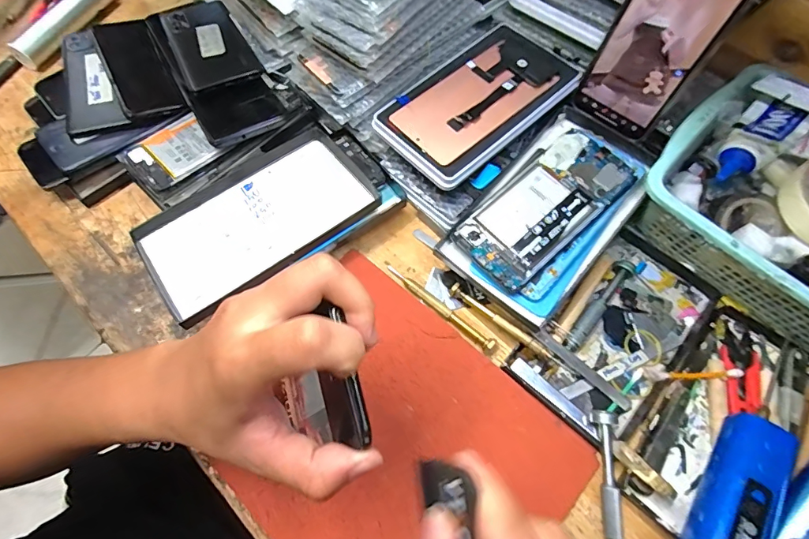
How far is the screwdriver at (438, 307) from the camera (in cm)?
37.7
